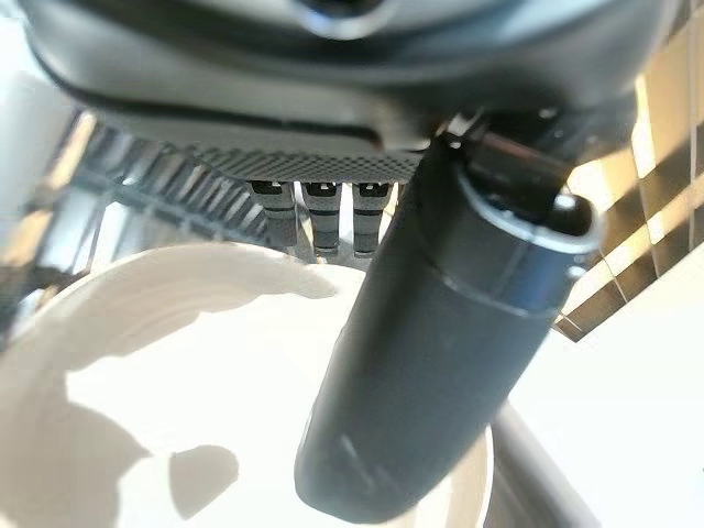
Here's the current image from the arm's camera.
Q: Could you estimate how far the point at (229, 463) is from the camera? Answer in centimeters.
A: 15.8cm.
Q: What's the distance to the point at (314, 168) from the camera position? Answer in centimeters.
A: 7.8cm.
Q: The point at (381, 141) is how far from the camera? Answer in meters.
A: 0.063m.
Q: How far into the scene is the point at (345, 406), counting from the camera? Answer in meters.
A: 0.064m.
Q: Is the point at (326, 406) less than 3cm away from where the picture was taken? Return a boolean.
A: False
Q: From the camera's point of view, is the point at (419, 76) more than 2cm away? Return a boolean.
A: True
